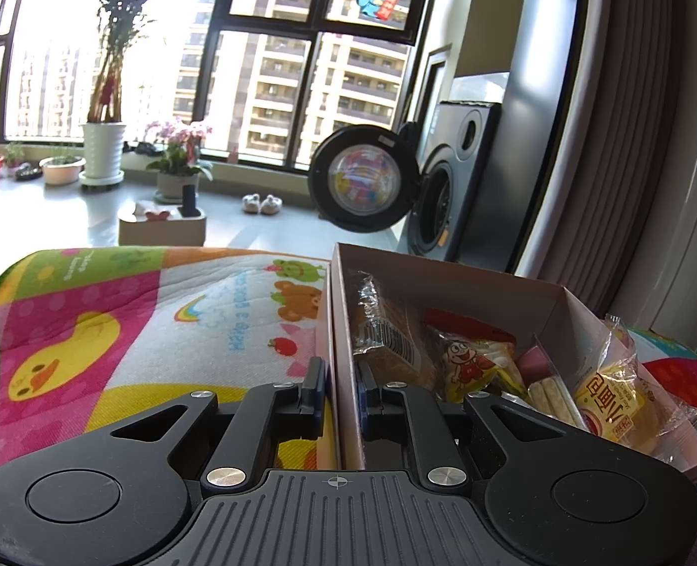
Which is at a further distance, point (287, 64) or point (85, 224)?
point (287, 64)

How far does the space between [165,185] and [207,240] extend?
62.7 centimetres

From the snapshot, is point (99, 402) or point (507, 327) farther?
point (507, 327)

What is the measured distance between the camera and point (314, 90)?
88.87 inches

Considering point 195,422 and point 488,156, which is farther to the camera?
point 488,156

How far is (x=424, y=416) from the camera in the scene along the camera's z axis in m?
0.080

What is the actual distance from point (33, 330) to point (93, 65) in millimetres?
2819

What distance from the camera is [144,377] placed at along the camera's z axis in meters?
0.191

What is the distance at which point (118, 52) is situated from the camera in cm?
168.7

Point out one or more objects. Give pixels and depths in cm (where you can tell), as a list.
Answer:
- cartoon snack bag (470, 363): 20.3 cm
- mat (135, 328)
- small wooden box (162, 228): 85.5 cm

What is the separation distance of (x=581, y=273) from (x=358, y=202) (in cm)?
113.2

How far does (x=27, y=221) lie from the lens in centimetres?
138.6

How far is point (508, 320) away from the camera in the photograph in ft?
0.873

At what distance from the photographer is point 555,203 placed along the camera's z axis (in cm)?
71.7

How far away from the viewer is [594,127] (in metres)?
0.635

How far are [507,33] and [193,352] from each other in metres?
1.858

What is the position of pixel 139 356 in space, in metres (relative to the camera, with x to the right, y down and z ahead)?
(-0.136, 0.048, 0.215)

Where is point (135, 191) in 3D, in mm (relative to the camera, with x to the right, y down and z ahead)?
(-1312, -564, 2000)
